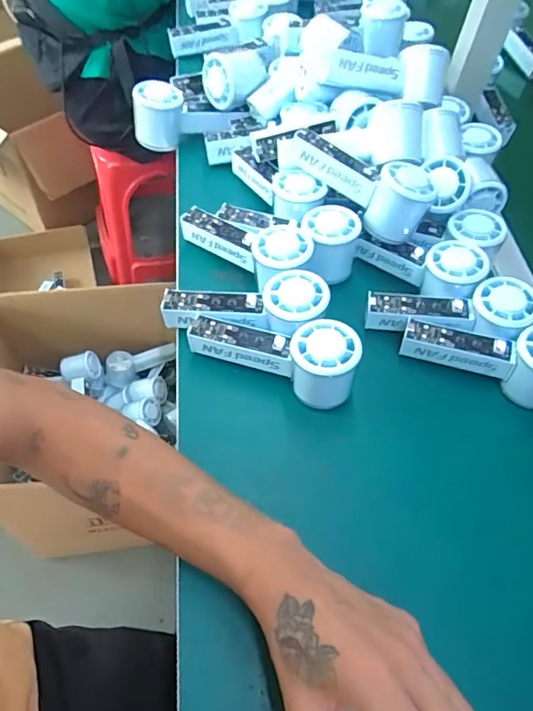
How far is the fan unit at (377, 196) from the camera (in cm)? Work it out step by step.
Endpoints: (282, 155), (433, 203)
Real span ≈ 16.3 cm
Apparent span = sqrt((433 - 282)^2 + (203 - 155)^2) = 158 px
Focal length ≈ 490 px
Depth = focal length * real span / apparent span = 490 * 16.3 / 158 = 50.6 cm
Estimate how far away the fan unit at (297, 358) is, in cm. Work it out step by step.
Endpoints: (193, 321), (355, 375)
Real span ≈ 15.2 cm
Apparent span = sqrt((355 - 193)^2 + (375 - 321)^2) = 171 px
Depth = focal length * real span / apparent span = 490 * 15.2 / 171 = 43.6 cm
